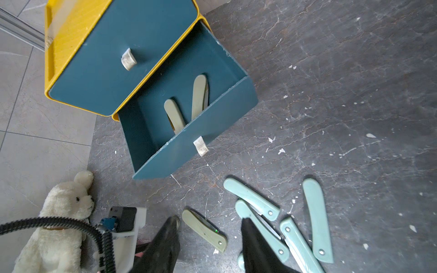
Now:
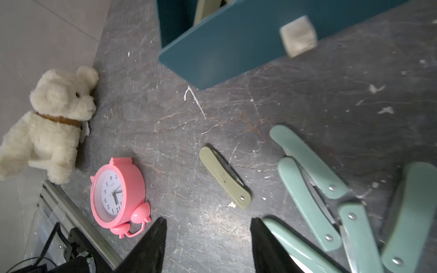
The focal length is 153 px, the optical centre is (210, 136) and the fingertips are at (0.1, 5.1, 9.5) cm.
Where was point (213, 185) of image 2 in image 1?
[199, 239]
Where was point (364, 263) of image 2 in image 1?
[306, 262]
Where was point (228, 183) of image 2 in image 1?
[208, 234]
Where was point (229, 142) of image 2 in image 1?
[201, 200]
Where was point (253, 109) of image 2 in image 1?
[210, 171]
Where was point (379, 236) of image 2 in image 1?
[308, 237]
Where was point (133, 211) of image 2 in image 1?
out of view
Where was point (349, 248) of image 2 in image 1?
[295, 254]
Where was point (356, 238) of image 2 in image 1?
[295, 245]
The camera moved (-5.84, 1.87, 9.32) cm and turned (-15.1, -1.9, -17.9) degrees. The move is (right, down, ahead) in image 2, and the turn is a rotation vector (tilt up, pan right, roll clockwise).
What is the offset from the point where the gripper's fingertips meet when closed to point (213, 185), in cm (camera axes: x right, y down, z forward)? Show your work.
In image 1: (199, 239)
Lens distortion: small
Without the rotation = (199, 239) rotated by (15.1, 1.9, 17.9) degrees = (184, 182)
Disparity in x = 184 − 213 = -29 px
Pixels from centre = 184 − 210 = -26 px
Depth = (focal length × move right − pixels from centre × move ahead) / disparity = (153 × (-5.84) − (-26) × 9.32) / (-29) = (-893.52 − (-242.32)) / (-29) = -651.2 / (-29) = 22.5 cm
Right of the camera ≈ 0.5 cm
Down from the camera ≈ 6.6 cm
Offset = (right, down, depth) − fingertips = (0.5, 6.6, 22.5) − (0.1, 5.1, 9.5) = (0.4, 1.5, 13.0) cm
Between the fingers? no
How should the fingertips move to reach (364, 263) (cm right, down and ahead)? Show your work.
In image 1: (306, 262)
Lens distortion: small
Without the rotation = (306, 262) rotated by (15.1, 1.9, 17.9) degrees = (265, 226)
Disparity in x = 265 − 364 = -99 px
Pixels from centre = 265 − 210 = 55 px
Depth = (focal length × move right − pixels from centre × move ahead) / disparity = (153 × (-5.84) − 55 × 9.32) / (-99) = (-893.52 − 512.6) / (-99) = -1406.12 / (-99) = 14.2 cm
Right of the camera ≈ 14.3 cm
Down from the camera ≈ 11.0 cm
Offset = (right, down, depth) − fingertips = (14.3, 11.0, 14.2) − (0.1, 5.1, 9.5) = (14.2, 5.9, 4.7) cm
Between the fingers? no
